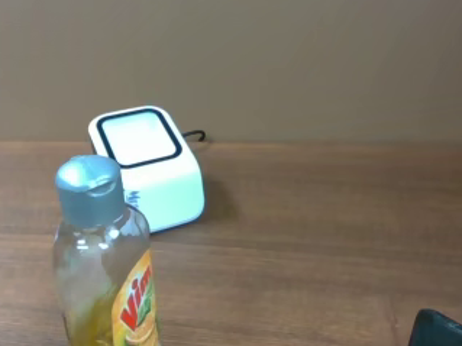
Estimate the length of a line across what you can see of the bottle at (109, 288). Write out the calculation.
True size ≈ 4.7 cm
Opposite edges: (60, 295), (154, 282)
Apparent size = √((154 − 60)² + (295 − 282)²) = 95 px
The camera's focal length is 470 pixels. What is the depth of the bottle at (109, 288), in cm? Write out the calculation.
Depth = focal length × true size / apparent size = 470 × 4.7 / 95 = 23.3 cm
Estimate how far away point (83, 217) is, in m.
0.222
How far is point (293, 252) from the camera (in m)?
0.415
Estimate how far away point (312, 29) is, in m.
0.549
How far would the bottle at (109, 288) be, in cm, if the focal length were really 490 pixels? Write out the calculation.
Depth = focal length × true size / apparent size = 490 × 4.7 / 95 = 24.2 cm
